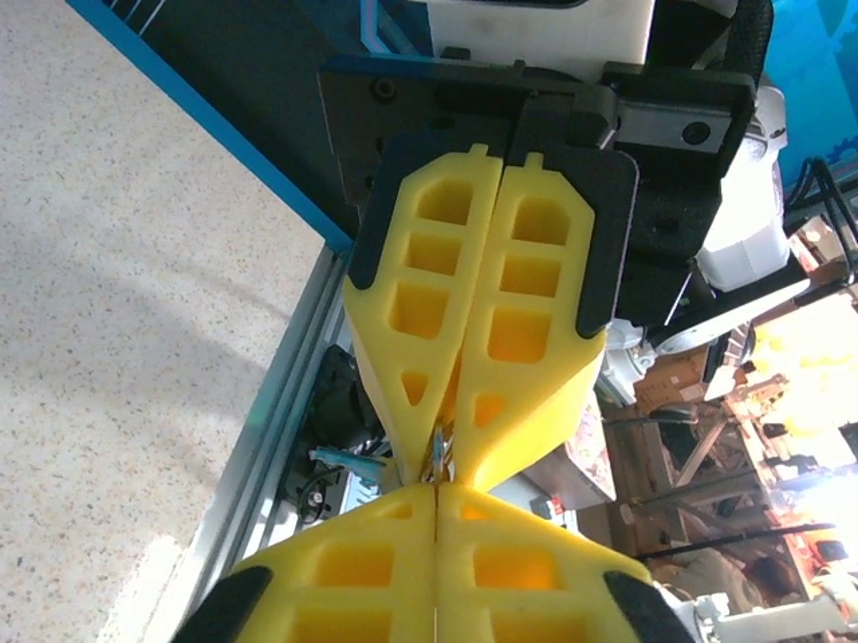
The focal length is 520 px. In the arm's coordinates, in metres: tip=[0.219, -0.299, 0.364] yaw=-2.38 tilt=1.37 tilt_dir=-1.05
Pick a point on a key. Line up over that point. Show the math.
Key: pixel (437, 453)
Where the gripper would land: (436, 512)
Offset right in the image ~ -0.007 m
Offset up in the image ~ 0.008 m
Image right, in the arm's axes = (cos(yaw), sin(yaw)) = (cos(-2.38), sin(-2.38)) = (-0.724, -0.690)
Image up, in the arm's axes = (-sin(yaw), cos(yaw)) = (0.690, -0.724)
Move = offset right * image right + offset up * image up = -0.007 * (-0.724, -0.690) + 0.008 * (0.690, -0.724) = (0.011, -0.001) m
New position = tip + move = (0.219, -0.299) + (0.011, -0.001) = (0.230, -0.300) m
Length of the move = sqrt(0.011**2 + (-0.001)**2) = 0.011 m
Lined up before moving (within 0.02 m)? 0.011 < 0.02, so yes
